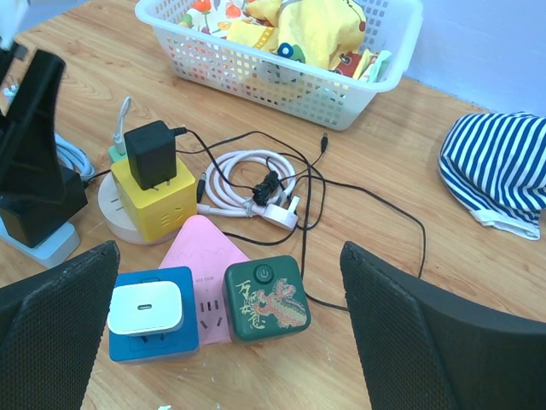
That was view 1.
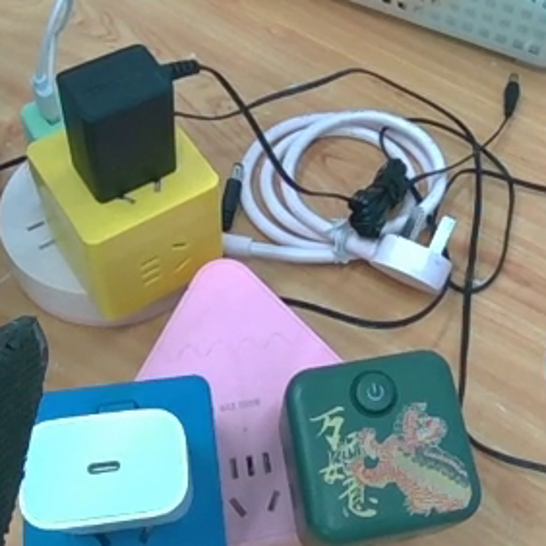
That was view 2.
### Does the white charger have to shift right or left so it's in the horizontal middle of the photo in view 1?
Right.

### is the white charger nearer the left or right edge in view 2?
Left.

